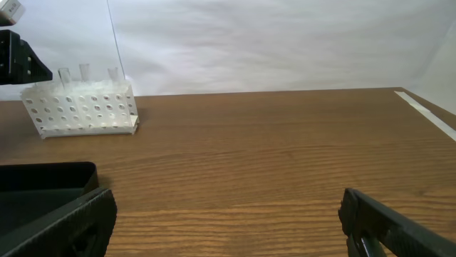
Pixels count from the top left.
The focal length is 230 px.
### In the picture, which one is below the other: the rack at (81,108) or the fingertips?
The fingertips.

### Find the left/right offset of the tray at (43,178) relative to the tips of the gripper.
Left by 26.4 centimetres.

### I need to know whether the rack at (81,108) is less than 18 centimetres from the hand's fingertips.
No.

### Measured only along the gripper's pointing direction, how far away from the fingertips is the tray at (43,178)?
14.3 centimetres.

